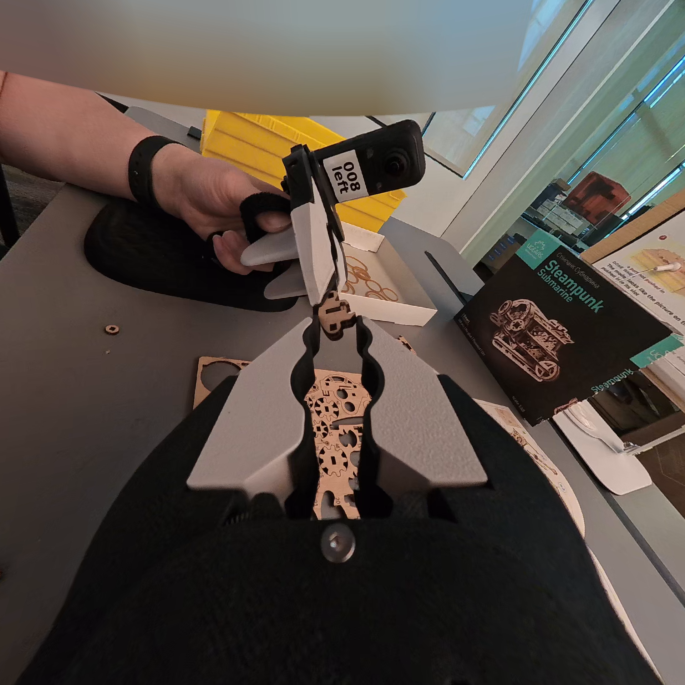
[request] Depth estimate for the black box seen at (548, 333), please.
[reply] 0.36m
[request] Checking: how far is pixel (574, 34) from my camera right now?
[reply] 2.40m
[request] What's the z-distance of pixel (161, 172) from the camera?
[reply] 0.24m
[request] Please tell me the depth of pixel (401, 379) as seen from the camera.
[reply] 0.09m
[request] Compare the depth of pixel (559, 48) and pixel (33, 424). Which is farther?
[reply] pixel (559, 48)
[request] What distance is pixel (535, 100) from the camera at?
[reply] 2.70m
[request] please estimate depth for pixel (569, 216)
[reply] 2.98m
